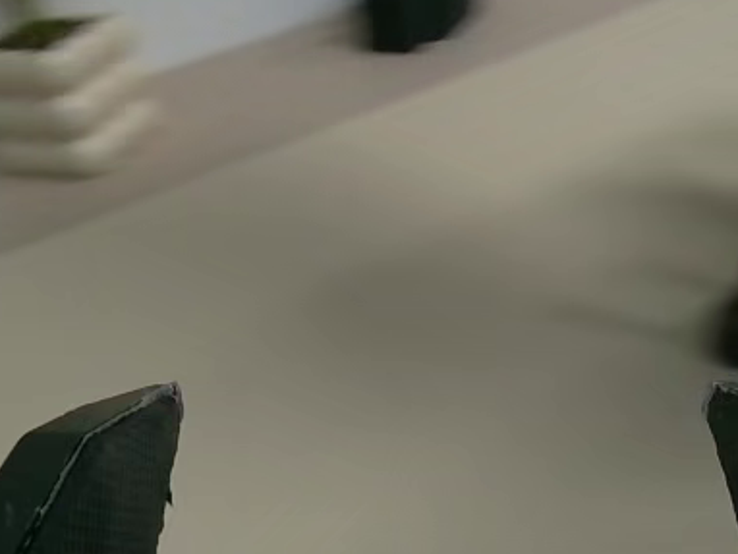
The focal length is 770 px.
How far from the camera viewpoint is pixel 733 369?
0.279 meters

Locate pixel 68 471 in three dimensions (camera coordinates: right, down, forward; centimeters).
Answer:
(-2.8, 1.8, 6.9)

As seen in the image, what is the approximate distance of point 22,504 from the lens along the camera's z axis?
65 millimetres

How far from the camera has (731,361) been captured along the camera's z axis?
279 mm

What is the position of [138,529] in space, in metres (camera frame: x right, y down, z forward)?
(-0.026, 0.029, 0.084)

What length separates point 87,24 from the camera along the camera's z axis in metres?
0.512

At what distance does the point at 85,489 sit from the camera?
0.234ft

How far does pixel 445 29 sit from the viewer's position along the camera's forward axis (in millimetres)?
646

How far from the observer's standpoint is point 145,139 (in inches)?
21.11

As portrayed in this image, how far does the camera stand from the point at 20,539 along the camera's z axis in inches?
2.40

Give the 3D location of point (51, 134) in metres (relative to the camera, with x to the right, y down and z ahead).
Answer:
(-0.200, -0.089, 0.488)

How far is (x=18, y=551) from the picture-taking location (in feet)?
0.197
